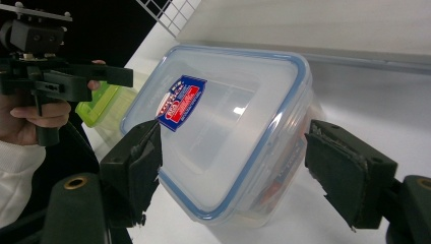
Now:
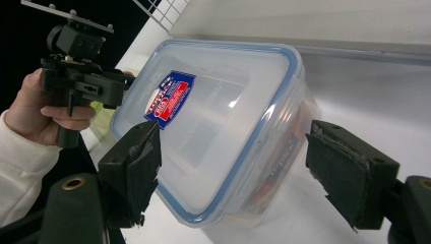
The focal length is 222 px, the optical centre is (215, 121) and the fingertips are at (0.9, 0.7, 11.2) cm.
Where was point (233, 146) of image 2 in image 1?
[243, 148]
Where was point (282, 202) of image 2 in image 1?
[287, 203]
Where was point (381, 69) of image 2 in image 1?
[384, 77]
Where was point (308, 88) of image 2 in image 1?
[315, 95]
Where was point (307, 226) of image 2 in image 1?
[312, 226]
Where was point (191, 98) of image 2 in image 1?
[202, 101]
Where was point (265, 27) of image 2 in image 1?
[272, 35]
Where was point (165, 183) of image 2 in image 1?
[177, 182]
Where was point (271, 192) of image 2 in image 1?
[278, 193]
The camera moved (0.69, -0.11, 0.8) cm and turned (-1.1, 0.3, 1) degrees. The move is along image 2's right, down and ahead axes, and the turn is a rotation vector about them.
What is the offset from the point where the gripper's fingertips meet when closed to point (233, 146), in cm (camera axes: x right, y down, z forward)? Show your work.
In image 1: (243, 148)
Lens distortion: small
Without the rotation = (243, 148) rotated by (1.1, -0.3, -1) degrees = (242, 143)
Disparity in x = 242 - 233 = 9 px, too small to triangulate
Estimated depth: about 12.7 cm
Right of the camera = (x - centre x) * depth / focal length = (233 - 215) * 12.7 / 222 = 1.0 cm
Down from the camera = (y - centre y) * depth / focal length = (146 - 121) * 12.7 / 222 = 1.4 cm
From the fingertips = (right, down, depth) - fingertips = (1.0, 1.4, 12.7) - (0.9, 0.7, 11.2) = (0.1, 0.7, 1.5) cm
Is that point where the fingertips would close? maybe
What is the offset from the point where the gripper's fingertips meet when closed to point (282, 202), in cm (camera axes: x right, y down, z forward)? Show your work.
In image 1: (287, 203)
Lens distortion: small
Without the rotation = (287, 203) rotated by (1.1, -0.3, -1) degrees = (287, 197)
Disparity in x = 287 - 282 = 5 px, too small to triangulate
Estimated depth: about 16.6 cm
Right of the camera = (x - centre x) * depth / focal length = (282 - 215) * 16.6 / 222 = 5.0 cm
Down from the camera = (y - centre y) * depth / focal length = (202 - 121) * 16.6 / 222 = 6.1 cm
From the fingertips = (right, down, depth) - fingertips = (5.0, 6.1, 16.6) - (0.9, 0.7, 11.2) = (4.1, 5.4, 5.4) cm
Is that point where the fingertips would close? no
